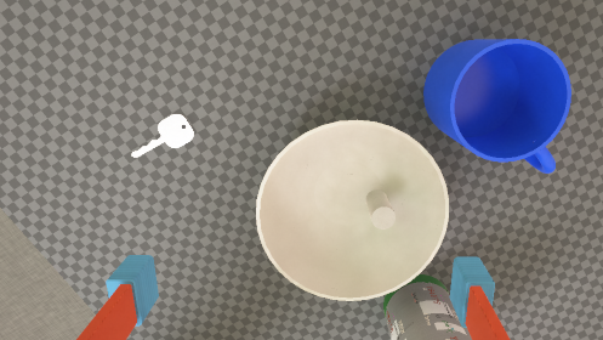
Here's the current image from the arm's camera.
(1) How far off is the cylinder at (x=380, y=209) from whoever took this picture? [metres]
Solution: It's roughly 0.362 m from the lens.
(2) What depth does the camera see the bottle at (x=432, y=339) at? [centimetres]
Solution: Depth: 34.0 cm.
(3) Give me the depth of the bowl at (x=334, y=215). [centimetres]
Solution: The camera is 41.3 cm from the bowl at (x=334, y=215).
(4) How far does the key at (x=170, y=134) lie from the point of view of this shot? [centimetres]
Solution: Roughly 39.6 cm from the viewpoint.
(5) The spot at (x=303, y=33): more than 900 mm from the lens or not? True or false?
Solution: False.
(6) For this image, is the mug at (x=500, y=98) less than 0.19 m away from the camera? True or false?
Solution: False.
